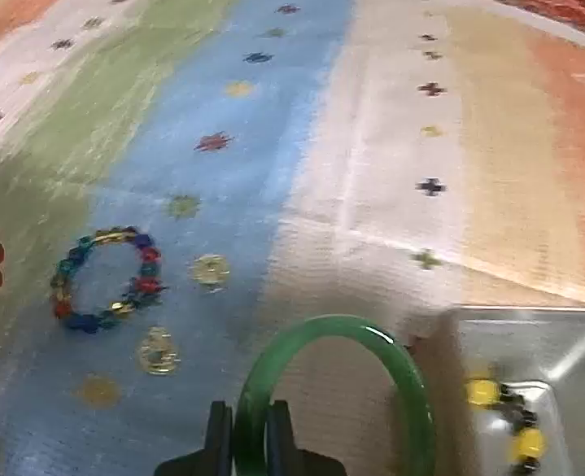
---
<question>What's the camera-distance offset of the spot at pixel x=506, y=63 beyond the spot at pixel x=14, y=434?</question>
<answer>24.6 centimetres</answer>
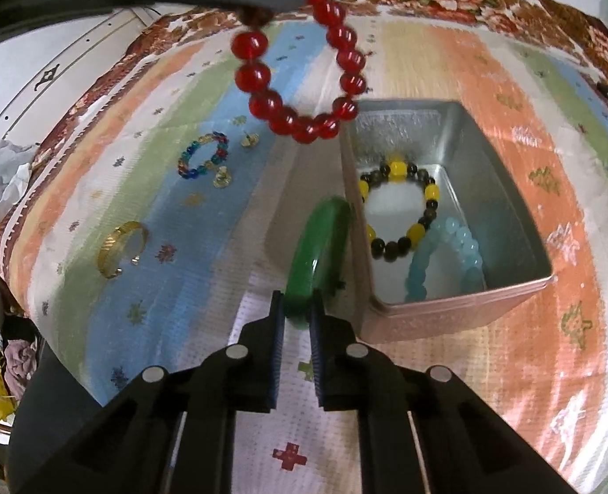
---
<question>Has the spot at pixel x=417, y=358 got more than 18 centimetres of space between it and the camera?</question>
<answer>nope</answer>
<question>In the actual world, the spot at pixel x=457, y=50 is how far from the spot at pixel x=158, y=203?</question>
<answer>50.4 centimetres</answer>
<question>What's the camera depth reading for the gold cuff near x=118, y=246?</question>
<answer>23.0 centimetres</answer>
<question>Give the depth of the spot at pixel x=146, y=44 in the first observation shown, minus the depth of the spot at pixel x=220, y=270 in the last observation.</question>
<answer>22.3 centimetres</answer>
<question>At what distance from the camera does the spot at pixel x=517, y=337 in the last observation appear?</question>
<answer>12.8 centimetres</answer>
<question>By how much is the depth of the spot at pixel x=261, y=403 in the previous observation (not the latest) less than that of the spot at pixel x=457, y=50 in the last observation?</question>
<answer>19.1 centimetres</answer>
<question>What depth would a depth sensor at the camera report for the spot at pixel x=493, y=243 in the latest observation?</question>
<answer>13.8 centimetres</answer>
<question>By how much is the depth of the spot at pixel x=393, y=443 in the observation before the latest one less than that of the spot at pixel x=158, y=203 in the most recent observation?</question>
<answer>4.5 centimetres</answer>
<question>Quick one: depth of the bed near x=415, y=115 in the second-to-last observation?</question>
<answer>35.8 centimetres</answer>
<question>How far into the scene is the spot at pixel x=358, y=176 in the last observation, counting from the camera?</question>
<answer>21.0 centimetres</answer>
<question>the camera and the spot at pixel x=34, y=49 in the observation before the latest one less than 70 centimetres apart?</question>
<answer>yep</answer>
